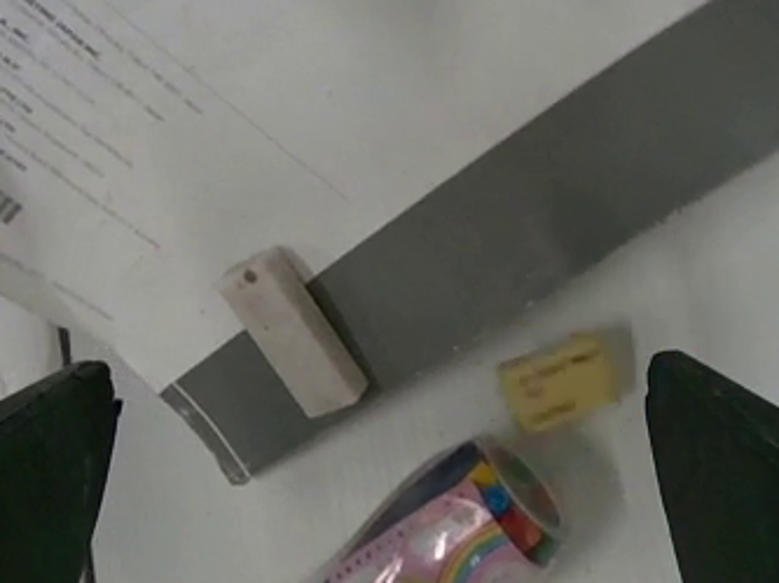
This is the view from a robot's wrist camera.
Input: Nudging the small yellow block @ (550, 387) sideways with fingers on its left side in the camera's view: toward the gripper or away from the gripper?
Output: away from the gripper
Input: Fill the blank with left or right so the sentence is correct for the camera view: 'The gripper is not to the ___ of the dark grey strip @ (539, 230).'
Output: right
